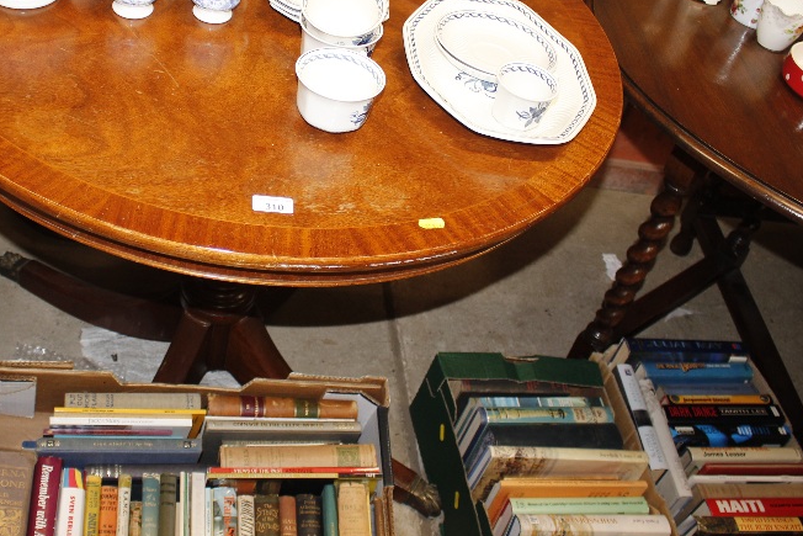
Estimate how far the dinner plate near (x=477, y=93) lies from the hardback book near (x=553, y=465) in the physical scene.
Roughly 0.57m in a straight line.
Tell me the distance from the viewpoint to the dinner plate near (x=477, y=93).
It's 1.56m away.
How much does the dinner plate near (x=477, y=93) measure along its longest side?
It measures roughly 0.26m.
Work out how long the hardback book near (x=553, y=465) is.
I'd guess 0.25m.
i need the depth for the hardback book near (x=553, y=465)
The hardback book near (x=553, y=465) sits about 1.79m away.
